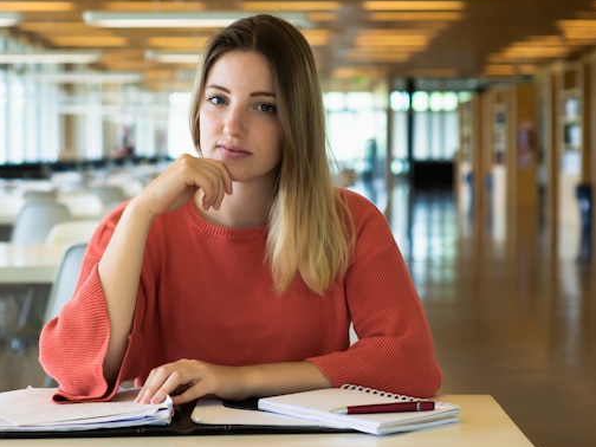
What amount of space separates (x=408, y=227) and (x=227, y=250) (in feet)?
45.7

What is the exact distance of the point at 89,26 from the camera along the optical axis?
18.3 metres

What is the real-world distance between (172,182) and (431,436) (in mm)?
563

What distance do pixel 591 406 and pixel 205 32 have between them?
14763 millimetres

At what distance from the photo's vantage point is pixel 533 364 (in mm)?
5890

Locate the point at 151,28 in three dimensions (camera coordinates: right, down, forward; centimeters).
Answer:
(-238, -316, 1886)

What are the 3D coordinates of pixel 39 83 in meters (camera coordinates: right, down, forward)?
(-5.12, -2.78, 22.99)

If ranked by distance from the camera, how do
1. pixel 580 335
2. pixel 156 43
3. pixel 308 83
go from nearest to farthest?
pixel 308 83
pixel 580 335
pixel 156 43

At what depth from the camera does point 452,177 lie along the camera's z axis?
117 ft

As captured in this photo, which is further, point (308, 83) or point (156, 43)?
point (156, 43)

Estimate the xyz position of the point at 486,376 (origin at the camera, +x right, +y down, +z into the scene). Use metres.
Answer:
(0.90, 0.73, 5.55)

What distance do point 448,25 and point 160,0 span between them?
193 inches

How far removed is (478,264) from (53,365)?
9254 mm

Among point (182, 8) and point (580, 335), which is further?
point (182, 8)

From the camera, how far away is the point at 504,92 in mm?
23708

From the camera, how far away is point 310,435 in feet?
4.91

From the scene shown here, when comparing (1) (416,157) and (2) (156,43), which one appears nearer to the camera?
(2) (156,43)

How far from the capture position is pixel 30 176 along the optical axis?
16227 millimetres

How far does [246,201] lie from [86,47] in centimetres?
2115

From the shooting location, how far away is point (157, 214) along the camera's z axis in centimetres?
180

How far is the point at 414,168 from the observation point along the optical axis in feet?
116

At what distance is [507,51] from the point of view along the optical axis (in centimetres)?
2228

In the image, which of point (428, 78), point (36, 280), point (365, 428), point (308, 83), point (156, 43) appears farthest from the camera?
point (428, 78)
